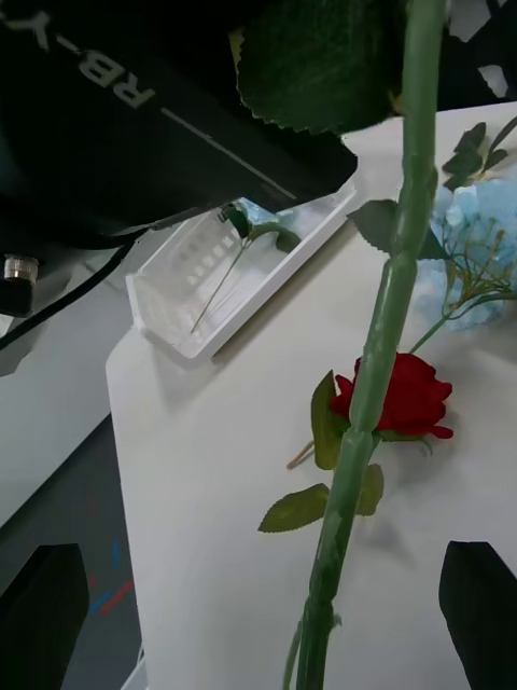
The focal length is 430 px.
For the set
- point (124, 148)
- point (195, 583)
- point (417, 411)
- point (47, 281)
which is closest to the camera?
point (124, 148)

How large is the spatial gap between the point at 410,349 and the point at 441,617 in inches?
8.63

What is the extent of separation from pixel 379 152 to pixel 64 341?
6.785ft

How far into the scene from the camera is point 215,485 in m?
0.47

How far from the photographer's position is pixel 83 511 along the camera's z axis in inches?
88.54

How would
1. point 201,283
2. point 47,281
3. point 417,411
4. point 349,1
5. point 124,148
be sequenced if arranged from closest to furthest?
point 349,1 → point 124,148 → point 47,281 → point 417,411 → point 201,283

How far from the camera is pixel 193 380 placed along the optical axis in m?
0.65

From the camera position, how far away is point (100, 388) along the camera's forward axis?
2.55 metres

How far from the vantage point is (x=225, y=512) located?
43.2 centimetres

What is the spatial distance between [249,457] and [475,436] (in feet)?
0.76

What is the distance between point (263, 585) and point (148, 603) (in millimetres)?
151

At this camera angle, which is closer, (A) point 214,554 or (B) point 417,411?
(B) point 417,411

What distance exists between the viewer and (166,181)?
0.362 ft

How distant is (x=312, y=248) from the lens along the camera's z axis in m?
0.58

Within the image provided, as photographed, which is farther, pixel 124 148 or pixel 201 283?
pixel 201 283

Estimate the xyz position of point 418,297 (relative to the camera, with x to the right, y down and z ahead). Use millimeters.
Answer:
(170, -51, 434)

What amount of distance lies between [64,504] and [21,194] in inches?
107.10

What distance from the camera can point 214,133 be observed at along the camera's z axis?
0.303 feet

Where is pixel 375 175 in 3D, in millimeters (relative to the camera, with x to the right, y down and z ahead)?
(189, -264, 650)

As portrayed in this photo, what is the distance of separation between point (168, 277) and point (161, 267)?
0.02m

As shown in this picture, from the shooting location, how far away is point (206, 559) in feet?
1.35

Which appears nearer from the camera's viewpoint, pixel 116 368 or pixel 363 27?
pixel 363 27

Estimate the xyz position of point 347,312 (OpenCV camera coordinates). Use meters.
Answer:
(0.110, -0.040, 0.496)
